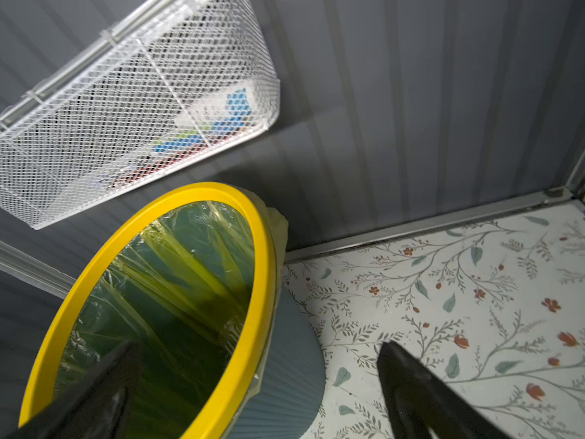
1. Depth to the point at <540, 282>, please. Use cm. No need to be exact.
Close to 39 cm.
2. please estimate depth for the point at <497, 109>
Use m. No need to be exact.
About 0.37 m from the camera.
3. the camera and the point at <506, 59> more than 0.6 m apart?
no
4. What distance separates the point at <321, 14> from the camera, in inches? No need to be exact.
Depth: 11 in.
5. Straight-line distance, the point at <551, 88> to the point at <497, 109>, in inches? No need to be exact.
~2 in
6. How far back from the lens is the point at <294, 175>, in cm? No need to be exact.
Its depth is about 43 cm.
